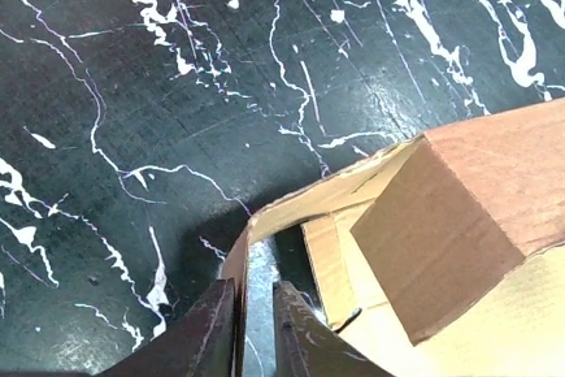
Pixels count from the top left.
Question: The box located at column 498, row 245 within 4 centimetres of the fingers' ends?
Answer: No.

